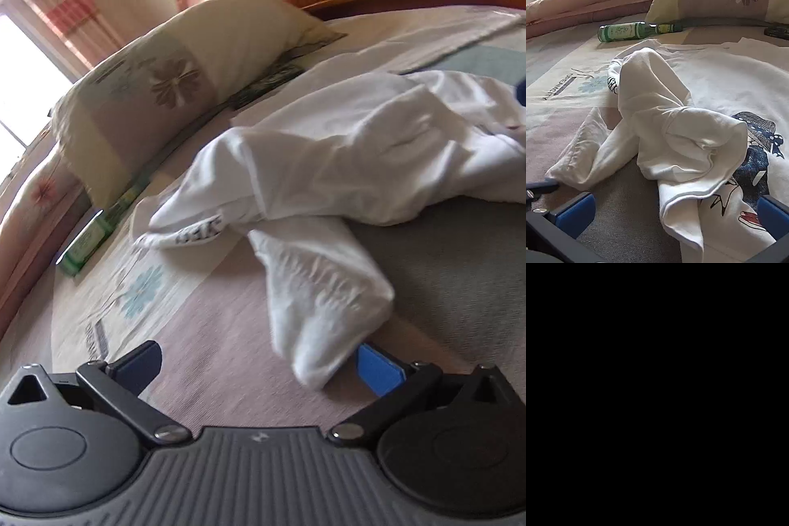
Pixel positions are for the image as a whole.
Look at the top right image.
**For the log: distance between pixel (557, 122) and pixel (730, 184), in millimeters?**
Somewhere around 305 millimeters.

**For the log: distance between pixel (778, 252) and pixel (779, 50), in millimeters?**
Somewhere around 408 millimeters.

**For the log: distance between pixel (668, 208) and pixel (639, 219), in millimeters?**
Somewhere around 76 millimeters.

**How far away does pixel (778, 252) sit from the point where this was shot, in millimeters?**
Estimated at 59 millimeters.

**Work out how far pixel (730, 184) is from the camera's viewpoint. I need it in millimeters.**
Roughly 188 millimeters.

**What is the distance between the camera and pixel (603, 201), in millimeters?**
244 millimeters.

